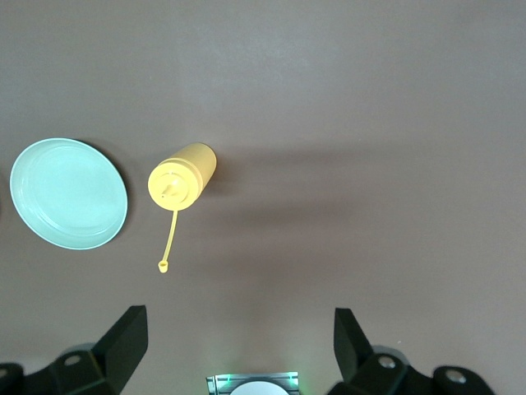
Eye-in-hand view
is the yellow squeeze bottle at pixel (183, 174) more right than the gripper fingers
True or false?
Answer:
False
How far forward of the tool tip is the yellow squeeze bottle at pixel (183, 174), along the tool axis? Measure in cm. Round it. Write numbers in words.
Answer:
Twenty-three centimetres
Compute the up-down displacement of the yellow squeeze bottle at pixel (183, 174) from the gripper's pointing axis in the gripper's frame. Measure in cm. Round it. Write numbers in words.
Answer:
Six centimetres up
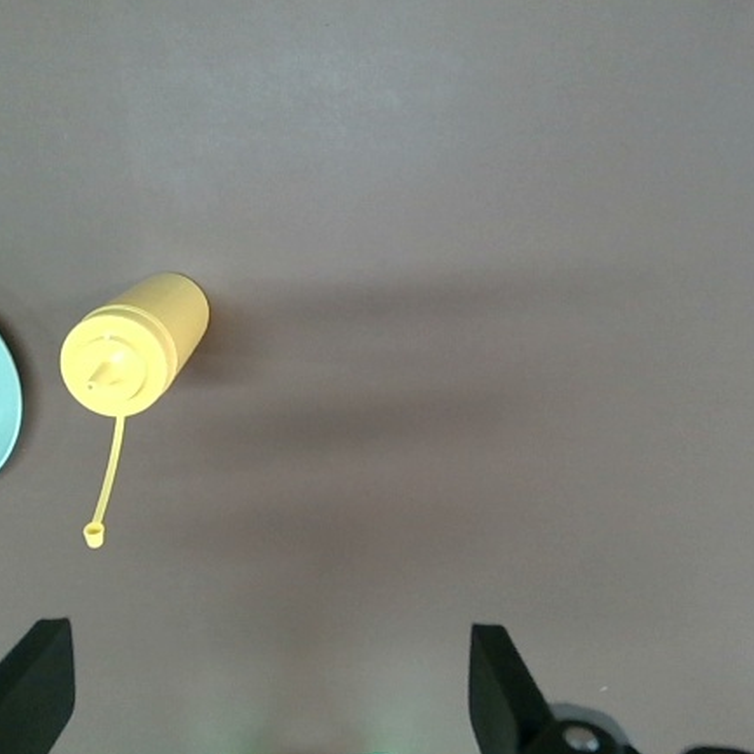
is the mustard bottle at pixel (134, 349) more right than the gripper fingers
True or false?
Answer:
False
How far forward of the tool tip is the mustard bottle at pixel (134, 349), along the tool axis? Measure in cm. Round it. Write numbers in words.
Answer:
Twenty-three centimetres
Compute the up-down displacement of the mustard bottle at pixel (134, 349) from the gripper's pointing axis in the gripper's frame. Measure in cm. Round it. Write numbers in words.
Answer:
Six centimetres up
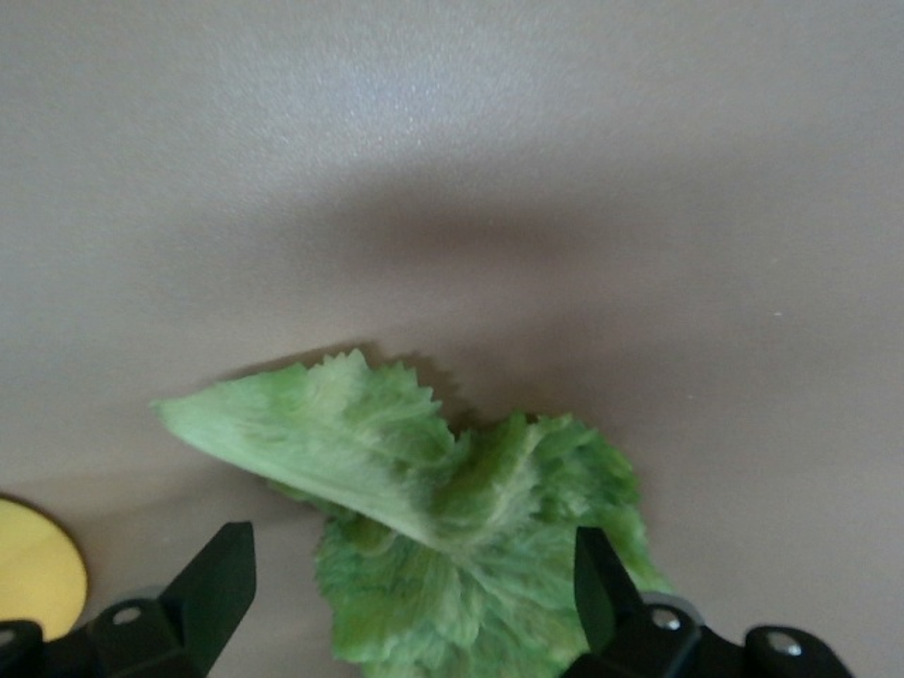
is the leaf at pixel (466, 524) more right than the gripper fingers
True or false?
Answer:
True
